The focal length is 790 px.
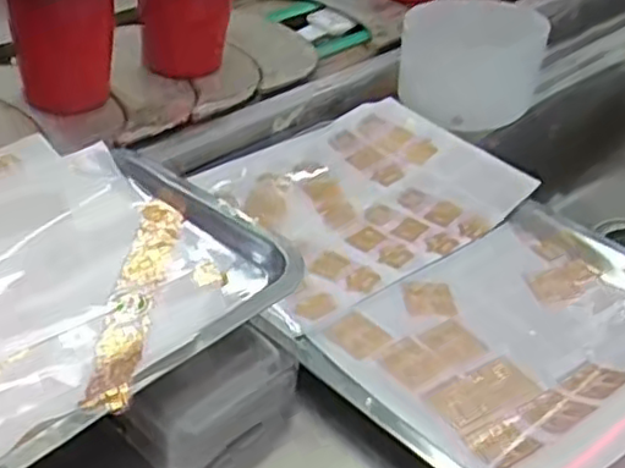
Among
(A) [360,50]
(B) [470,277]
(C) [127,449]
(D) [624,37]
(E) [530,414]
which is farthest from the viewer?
(D) [624,37]

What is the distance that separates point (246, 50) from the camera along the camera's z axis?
2.560ft

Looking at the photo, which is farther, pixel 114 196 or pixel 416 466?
pixel 114 196

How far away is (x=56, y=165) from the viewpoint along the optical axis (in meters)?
0.536

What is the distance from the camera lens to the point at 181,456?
0.398m

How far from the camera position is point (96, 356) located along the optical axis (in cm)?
41.6

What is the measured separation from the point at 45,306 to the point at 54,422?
4.16 inches

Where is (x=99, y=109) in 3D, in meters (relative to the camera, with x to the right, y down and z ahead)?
(-0.183, -0.107, 0.670)

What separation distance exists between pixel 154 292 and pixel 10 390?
0.106 metres

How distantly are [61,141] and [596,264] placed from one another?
1.391ft

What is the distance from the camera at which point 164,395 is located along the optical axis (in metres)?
0.395

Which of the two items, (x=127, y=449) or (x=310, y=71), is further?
(x=310, y=71)

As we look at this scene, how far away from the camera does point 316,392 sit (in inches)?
18.43

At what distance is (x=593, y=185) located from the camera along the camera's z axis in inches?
44.46

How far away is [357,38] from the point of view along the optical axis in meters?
0.858

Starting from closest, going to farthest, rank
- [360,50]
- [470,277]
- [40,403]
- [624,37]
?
[40,403], [470,277], [360,50], [624,37]

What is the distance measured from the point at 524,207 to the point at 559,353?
0.445 ft

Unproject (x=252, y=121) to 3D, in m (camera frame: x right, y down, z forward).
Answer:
(-0.052, -0.095, 0.674)

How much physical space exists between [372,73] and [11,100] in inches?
12.63

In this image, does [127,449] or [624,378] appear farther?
[624,378]

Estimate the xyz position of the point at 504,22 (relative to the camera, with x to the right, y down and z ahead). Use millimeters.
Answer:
(181, -201, 796)

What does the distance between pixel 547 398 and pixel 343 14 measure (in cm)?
53.1

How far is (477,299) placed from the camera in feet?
1.911
